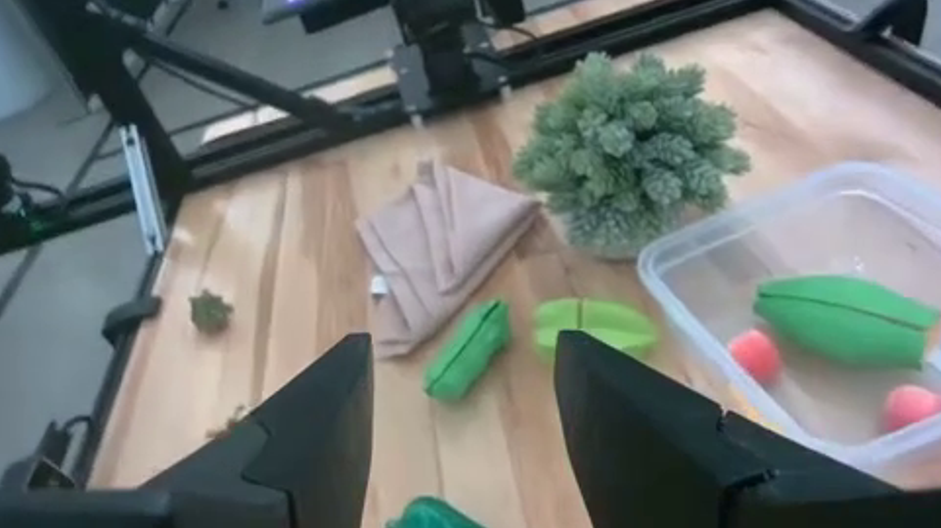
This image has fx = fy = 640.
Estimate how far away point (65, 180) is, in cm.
310.5
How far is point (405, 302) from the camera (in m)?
0.496
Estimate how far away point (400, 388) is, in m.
0.463
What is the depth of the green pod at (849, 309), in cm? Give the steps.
Actual span ~ 4.9 cm
Edge pixels: (833, 359), (860, 278)
Apparent span = sqrt((860 - 833)**2 + (359 - 278)**2) = 85 px
Distance = focal length * actual span / apparent span = 640 * 4.9 / 85 = 36.9 cm
